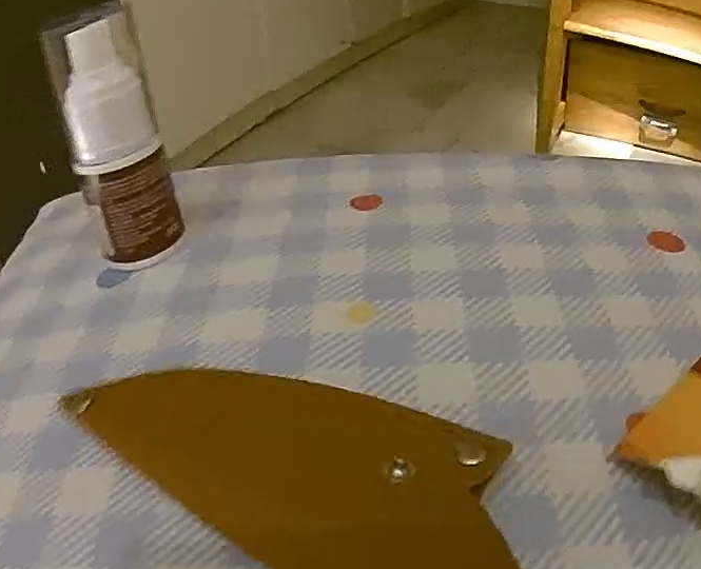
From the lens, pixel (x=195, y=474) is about 5.8 inches away.
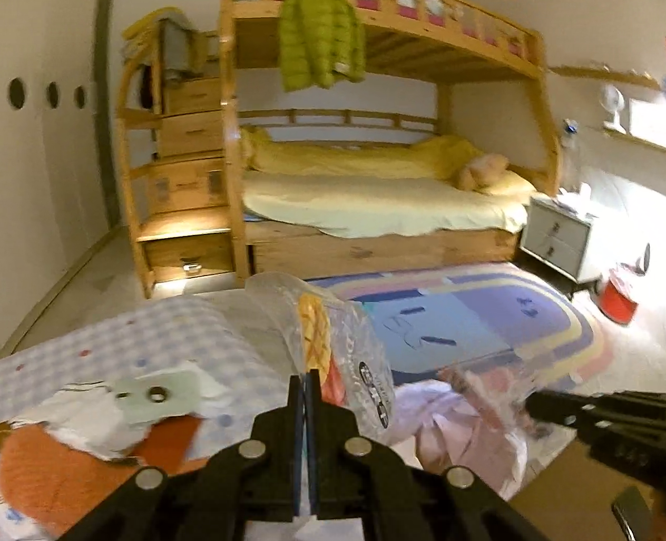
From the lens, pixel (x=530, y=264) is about 66.5 inches away.
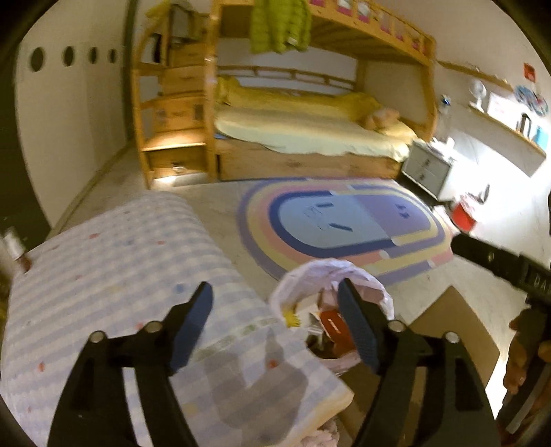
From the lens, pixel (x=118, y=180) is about 51.3 inches away.
